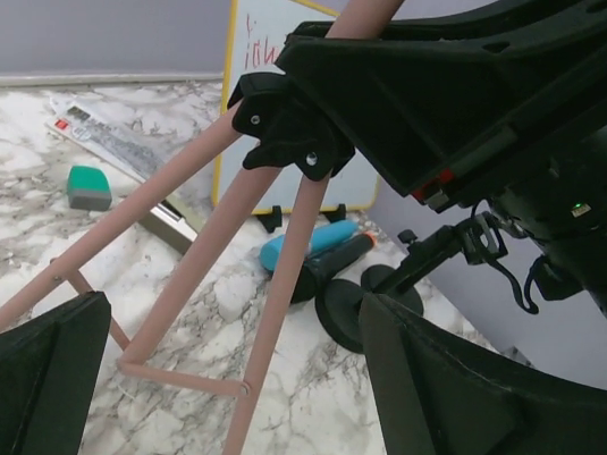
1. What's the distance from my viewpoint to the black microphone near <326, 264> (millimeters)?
Close to 589 mm.
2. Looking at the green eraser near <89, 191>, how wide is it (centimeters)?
That'd be about 4.5 cm.
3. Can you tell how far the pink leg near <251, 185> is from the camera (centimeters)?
It's about 23.6 cm away.
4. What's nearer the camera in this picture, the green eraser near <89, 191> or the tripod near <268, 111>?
That would be the tripod.
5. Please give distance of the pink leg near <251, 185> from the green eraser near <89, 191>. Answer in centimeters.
~31.3 cm
